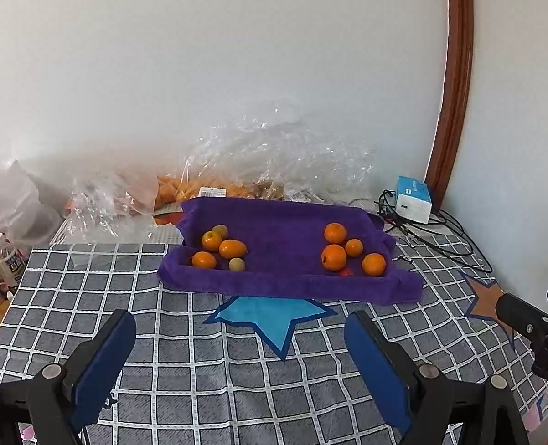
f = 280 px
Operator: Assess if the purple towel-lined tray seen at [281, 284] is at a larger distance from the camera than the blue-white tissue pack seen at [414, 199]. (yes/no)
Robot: no
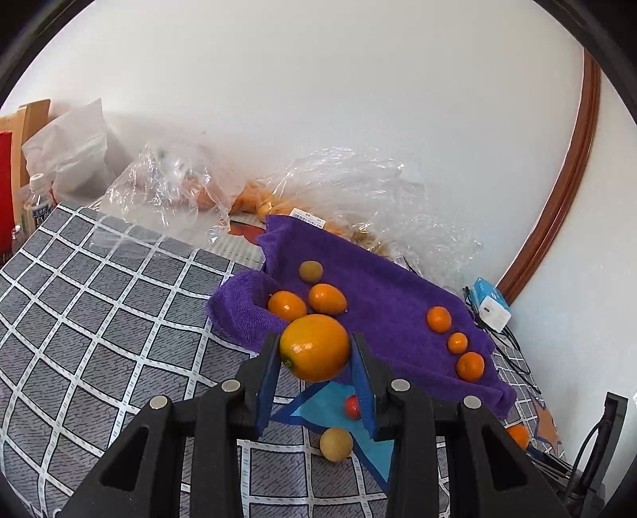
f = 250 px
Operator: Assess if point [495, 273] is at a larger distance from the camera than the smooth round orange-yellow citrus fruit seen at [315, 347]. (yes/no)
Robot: yes
